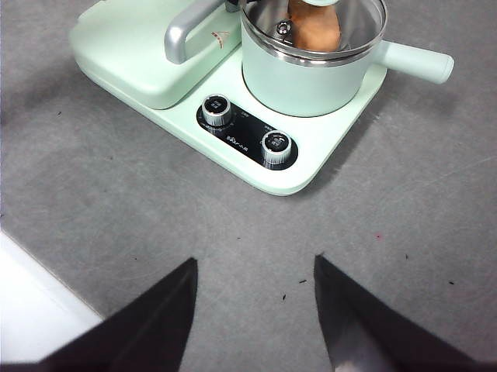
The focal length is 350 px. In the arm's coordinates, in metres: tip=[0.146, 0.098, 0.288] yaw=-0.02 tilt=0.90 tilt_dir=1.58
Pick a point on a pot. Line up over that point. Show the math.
Pot: pixel (297, 81)
Spot straight below the gripper: (263, 348)
Offset right in the image: about 0.039 m
Offset up in the image: about 0.244 m
Image right, in the arm's axes = (cos(yaw), sin(yaw)) = (cos(-0.02), sin(-0.02)) = (1.000, -0.020)
Image up, in the arm's axes = (-sin(yaw), cos(yaw)) = (0.020, 1.000)
Move = offset right * image right + offset up * image up = 0.039 * (1.000, -0.020) + 0.244 * (0.020, 1.000) = (0.044, 0.243) m
Target = tip + move = (0.146, 0.098) + (0.044, 0.243) = (0.190, 0.341) m
Length of the move = sqrt(0.044^2 + 0.243^2) = 0.247 m
Lined up before moving (within 0.02 m)? 0.247 >= 0.02, so no
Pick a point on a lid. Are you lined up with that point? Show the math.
Lid: pixel (309, 29)
Spot straight below the gripper: (263, 348)
Offset right in the image: about 0.052 m
Offset up in the image: about 0.293 m
Image right, in the arm's axes = (cos(yaw), sin(yaw)) = (cos(-0.02), sin(-0.02)) = (1.000, -0.020)
Image up, in the arm's axes = (-sin(yaw), cos(yaw)) = (0.020, 1.000)
Move = offset right * image right + offset up * image up = 0.052 * (1.000, -0.020) + 0.293 * (0.020, 1.000) = (0.058, 0.292) m
Target = tip + move = (0.146, 0.098) + (0.058, 0.292) = (0.204, 0.390) m
Length of the move = sqrt(0.058^2 + 0.292^2) = 0.298 m
Lined up (within 0.02 m)? 0.298 >= 0.02, so no
